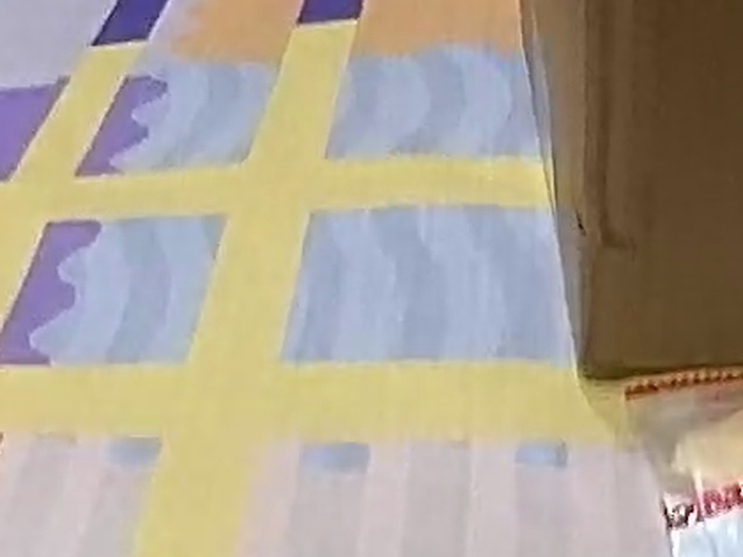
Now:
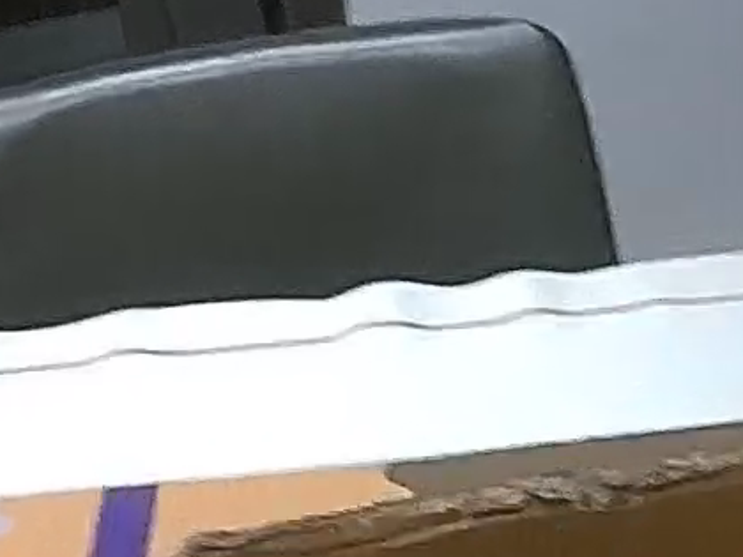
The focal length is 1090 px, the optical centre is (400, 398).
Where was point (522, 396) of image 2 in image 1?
out of view
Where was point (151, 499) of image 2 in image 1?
out of view
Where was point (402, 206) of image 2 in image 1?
out of view
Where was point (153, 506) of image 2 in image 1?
out of view
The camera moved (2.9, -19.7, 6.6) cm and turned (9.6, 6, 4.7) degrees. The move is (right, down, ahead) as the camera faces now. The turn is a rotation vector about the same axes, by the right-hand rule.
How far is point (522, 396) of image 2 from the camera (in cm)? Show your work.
Same point in image 1: out of view, so can't triangulate
Estimated depth ~ 48.5 cm
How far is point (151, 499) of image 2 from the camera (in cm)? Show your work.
Same point in image 1: out of view, so can't triangulate
Estimated depth ~ 45.3 cm
